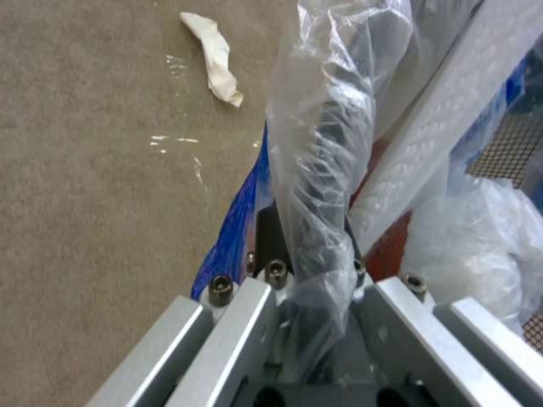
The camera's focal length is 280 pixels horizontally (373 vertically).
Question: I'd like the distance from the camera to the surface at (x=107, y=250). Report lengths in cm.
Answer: 41.1 cm

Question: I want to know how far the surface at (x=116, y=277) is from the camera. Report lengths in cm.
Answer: 40.4 cm

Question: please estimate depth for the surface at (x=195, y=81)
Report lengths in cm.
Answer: 62.1 cm

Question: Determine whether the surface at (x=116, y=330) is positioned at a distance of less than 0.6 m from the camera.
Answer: yes

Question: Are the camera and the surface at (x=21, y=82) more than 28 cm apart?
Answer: yes

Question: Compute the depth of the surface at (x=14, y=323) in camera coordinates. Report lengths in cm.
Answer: 33.5 cm

